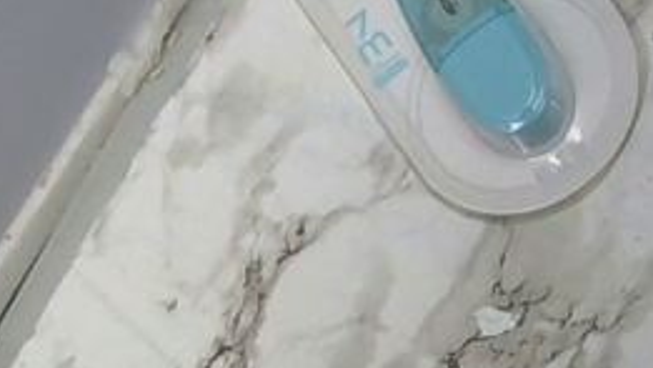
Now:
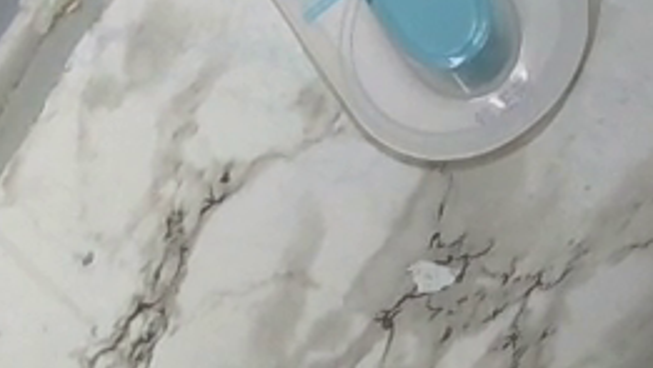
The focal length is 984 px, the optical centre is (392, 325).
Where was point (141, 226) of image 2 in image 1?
[222, 275]
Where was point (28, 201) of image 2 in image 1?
[116, 252]
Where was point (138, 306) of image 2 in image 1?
[219, 349]
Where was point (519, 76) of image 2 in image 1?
[573, 137]
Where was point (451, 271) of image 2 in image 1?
[512, 316]
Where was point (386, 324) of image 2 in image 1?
[452, 365]
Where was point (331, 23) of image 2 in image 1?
[399, 89]
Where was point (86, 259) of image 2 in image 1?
[170, 305]
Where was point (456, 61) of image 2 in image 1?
[516, 125]
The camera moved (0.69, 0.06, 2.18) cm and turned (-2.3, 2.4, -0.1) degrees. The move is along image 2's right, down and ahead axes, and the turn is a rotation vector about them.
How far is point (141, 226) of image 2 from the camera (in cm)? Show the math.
Match in image 1: (222, 275)
Lens distortion: small
With the camera's turn undone = (222, 275) rotated by (2.3, -2.4, 0.1) degrees = (179, 234)
Shift in x = 179 - 141 = 38 px
Pixels from centre = 179 - 392 = -213 px
Depth = (focal length * move right - pixels from centre * move ahead) / shift = (984 * 0.69 - (-213) * 2.18) / 38 = (678.96 - (-464.34)) / 38 = 1143.3 / 38 = 30.1 cm
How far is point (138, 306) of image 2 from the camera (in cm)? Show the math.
Match in image 1: (219, 349)
Lens distortion: small
With the camera's turn undone = (219, 349) rotated by (2.3, -2.4, 0.1) degrees = (176, 309)
Shift in x = 176 - 138 = 38 px
Pixels from centre = 176 - 392 = -216 px
Depth = (focal length * move right - pixels from centre * move ahead) / shift = (984 * 0.69 - (-216) * 2.18) / 38 = (678.96 - (-470.88)) / 38 = 1149.84 / 38 = 30.3 cm
